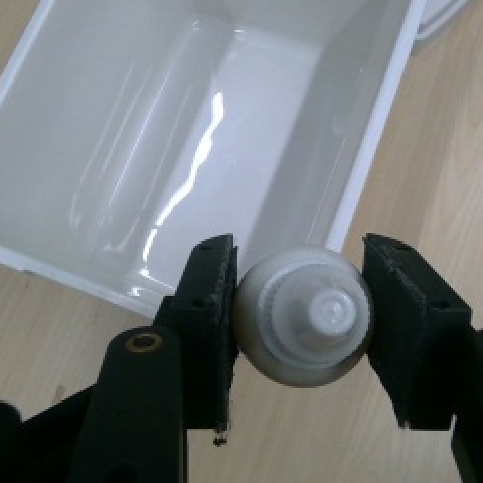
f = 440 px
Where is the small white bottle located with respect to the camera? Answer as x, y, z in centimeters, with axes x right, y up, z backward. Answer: (0.8, -1.3, -8.1)
